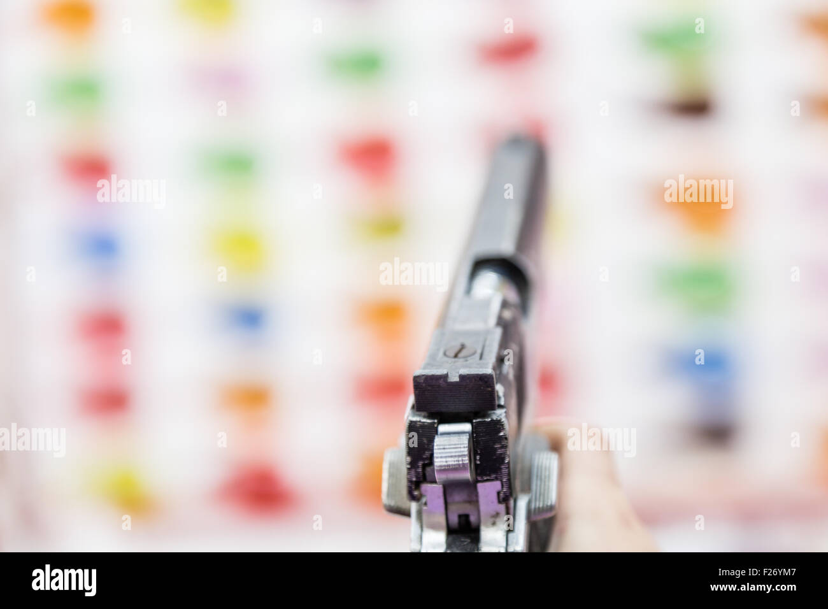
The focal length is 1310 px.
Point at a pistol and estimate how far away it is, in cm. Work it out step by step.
Location: (482, 387)
Edges: (458, 550), (518, 135)
Size in the image = √((518 − 458)² + (550 − 135)²) = 419 px
Actual size ≈ 11.0 cm
Depth = focal length × actual size ÷ size in the image = 1310 × 11.0 ÷ 419 = 34.4 cm
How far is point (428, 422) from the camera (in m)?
0.328
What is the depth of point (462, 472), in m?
0.325
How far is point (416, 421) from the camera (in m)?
0.329
